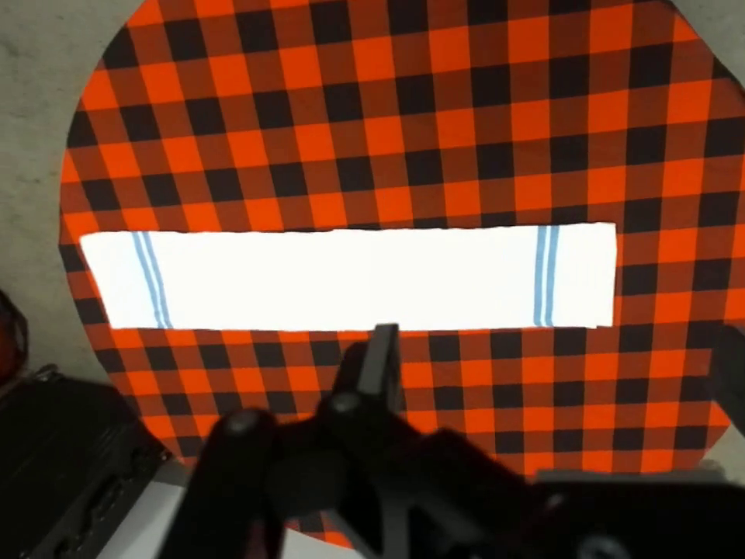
[request] What depth would a depth sensor at the camera report for the white cloth? Use cm. A rough figure will do.
[reply] roughly 72 cm
[request] What's the real length of the white cloth, longest dimension? Use cm. A rough figure will do.
[reply] roughly 67 cm
